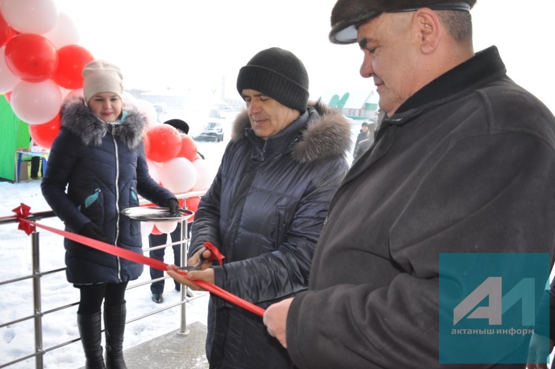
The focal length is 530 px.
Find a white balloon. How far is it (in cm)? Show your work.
Location: (36, 101)
Edge pixels: (12, 103), (61, 99)
Apparent size = sqrt((61 - 12)^2 + (103 - 99)^2) = 49 px
True size: about 28.3 cm
Distance from the camera = focal length * true size / apparent size = 530 * 28.3 / 49 = 306.1 cm
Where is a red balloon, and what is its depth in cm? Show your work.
Location: (31, 57)
Edge pixels: (6, 44), (55, 70)
Apparent size = sqrt((55 - 6)^2 + (70 - 44)^2) = 55 px
True size: about 30.6 cm
Distance from the camera = focal length * true size / apparent size = 530 * 30.6 / 55 = 294.9 cm
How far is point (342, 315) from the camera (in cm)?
124.8
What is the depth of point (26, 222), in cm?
231.2
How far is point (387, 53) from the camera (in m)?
1.356
